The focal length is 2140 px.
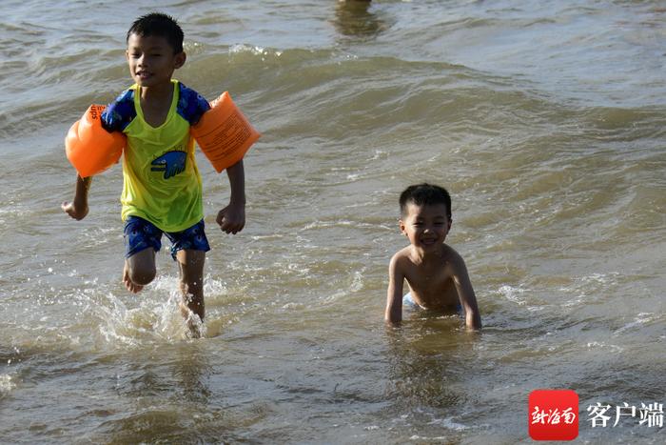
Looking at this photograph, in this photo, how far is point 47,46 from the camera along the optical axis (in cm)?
2639

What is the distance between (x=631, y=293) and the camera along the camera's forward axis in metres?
11.5

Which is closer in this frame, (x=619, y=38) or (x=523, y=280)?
(x=523, y=280)

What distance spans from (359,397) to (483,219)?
5.07 m

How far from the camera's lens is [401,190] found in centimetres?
1549

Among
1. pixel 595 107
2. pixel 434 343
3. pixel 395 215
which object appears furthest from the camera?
pixel 595 107

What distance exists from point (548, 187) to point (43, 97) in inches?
328

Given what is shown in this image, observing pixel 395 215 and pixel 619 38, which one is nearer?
pixel 395 215

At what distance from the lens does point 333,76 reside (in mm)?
21625

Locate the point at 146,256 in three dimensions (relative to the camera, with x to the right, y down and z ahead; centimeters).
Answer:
(-89, 16, 1016)

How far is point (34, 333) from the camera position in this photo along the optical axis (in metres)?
11.1

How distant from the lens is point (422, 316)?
11.4 m

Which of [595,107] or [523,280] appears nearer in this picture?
[523,280]

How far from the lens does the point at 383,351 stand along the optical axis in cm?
1042

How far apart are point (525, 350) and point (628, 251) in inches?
106

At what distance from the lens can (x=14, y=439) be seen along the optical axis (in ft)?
28.6

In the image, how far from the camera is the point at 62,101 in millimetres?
21594

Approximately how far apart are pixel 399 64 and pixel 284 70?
1.21 m

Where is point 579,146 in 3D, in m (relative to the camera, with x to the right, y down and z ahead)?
(1.92, -0.59, 16.66)

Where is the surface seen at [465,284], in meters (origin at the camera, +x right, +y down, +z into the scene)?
(0.68, 0.32, 10.95)

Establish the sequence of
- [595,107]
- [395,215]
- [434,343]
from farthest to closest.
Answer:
[595,107], [395,215], [434,343]

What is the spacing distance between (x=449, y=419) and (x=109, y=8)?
2394cm

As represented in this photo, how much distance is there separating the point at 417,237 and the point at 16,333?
7.04ft
